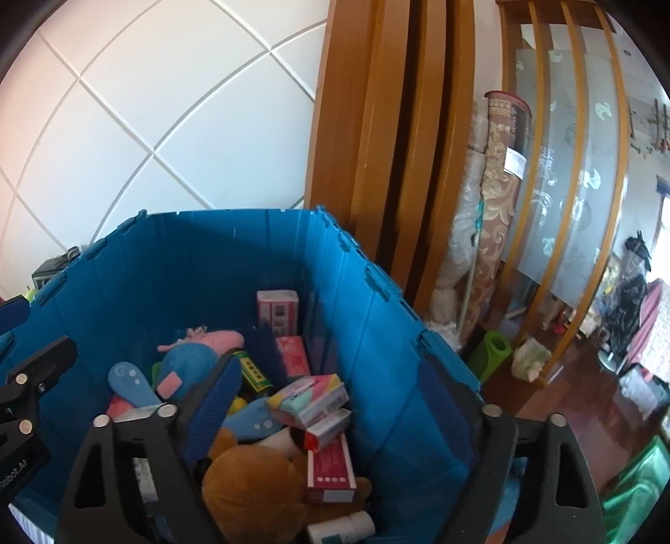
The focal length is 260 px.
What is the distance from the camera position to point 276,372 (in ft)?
1.341

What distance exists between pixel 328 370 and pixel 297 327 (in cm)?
21.7

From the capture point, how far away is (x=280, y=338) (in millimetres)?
520

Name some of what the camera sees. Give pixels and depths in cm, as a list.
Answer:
- pastel box (308,396): 27.3 cm
- brown plush (251,490): 16.2 cm
- blue plastic crate (176,268): 50.5 cm

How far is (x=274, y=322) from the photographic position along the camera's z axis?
1.809 ft

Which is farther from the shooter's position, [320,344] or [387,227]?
[387,227]

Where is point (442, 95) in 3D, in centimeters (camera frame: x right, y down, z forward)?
(34.6, -58.6, 57.8)

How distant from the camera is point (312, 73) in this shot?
0.542 m

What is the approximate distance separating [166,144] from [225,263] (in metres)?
0.384

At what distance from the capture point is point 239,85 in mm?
499

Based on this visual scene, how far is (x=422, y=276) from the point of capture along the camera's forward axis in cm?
85.2

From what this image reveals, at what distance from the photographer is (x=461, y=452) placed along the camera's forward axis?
61 millimetres

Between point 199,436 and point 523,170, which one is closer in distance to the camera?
point 199,436

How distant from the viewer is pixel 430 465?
0.142m

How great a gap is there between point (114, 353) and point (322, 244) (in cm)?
39.3

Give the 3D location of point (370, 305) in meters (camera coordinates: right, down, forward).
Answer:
(0.041, 0.020, 0.260)

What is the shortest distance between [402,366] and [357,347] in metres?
0.090

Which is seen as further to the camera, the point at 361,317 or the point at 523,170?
the point at 523,170
